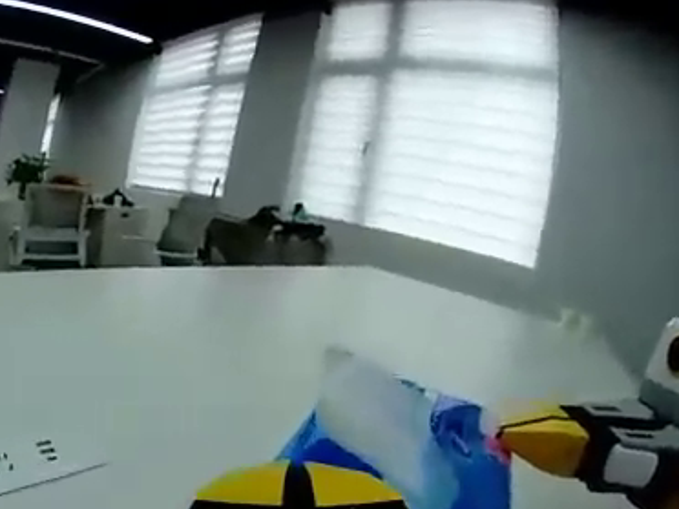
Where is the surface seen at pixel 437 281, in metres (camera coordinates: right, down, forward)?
(0.540, 0.146, 2.083)

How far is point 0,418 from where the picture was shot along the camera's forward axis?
20.9cm

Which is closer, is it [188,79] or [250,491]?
[250,491]

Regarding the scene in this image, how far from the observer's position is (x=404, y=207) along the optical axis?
2206 mm

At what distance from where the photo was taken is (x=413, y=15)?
84.74 inches

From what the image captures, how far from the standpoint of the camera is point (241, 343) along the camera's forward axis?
53.9cm

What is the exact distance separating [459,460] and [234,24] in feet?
12.69

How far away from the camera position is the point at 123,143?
4.02m

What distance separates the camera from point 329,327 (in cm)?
72.2

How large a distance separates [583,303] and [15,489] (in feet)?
6.84

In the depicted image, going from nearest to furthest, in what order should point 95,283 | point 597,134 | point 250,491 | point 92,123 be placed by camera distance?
point 250,491 < point 95,283 < point 597,134 < point 92,123

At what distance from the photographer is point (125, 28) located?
3103mm

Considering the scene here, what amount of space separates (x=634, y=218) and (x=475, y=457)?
1978 mm

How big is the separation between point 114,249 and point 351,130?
1995 mm

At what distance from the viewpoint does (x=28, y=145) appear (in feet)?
13.15

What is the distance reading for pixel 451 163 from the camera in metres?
2.06

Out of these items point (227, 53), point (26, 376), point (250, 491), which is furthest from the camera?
point (227, 53)

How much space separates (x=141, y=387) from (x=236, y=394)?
104 millimetres

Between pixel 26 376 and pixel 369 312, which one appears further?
pixel 369 312

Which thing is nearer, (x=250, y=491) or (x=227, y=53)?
(x=250, y=491)

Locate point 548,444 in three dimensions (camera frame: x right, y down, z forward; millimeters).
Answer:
(110, 94, 160)

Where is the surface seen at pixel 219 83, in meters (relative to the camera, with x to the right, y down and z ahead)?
(-1.048, -1.579, 3.148)

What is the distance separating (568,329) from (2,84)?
664.7 cm
